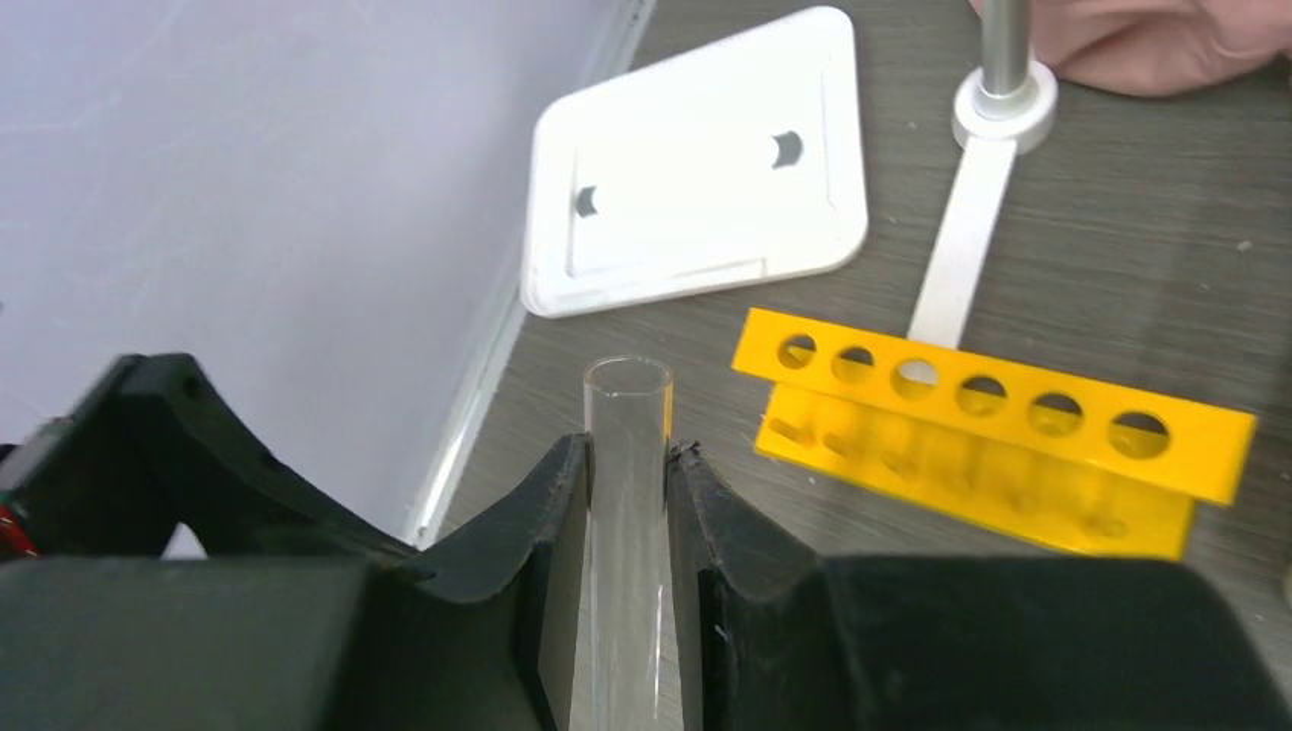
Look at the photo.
Determine the length of the yellow tube rack. No need to be exact. Spell it out.
Twenty-four centimetres.

Which sits further from the lens, the yellow tube rack or the white lid?
The white lid.

